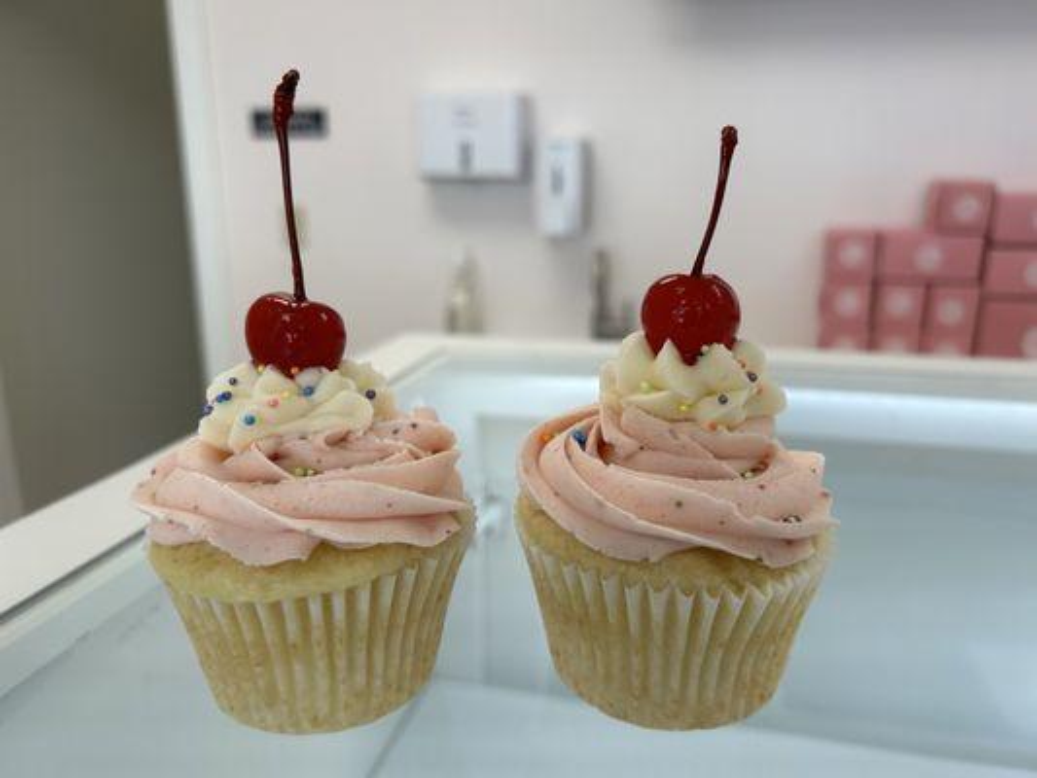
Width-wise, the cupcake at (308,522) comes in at 69 millimeters.
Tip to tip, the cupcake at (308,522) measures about 140 millimeters.
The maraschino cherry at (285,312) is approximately 18 millimeters in width.
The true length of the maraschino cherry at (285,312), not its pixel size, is 63 millimeters.
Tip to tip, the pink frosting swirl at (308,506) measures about 68 millimeters.
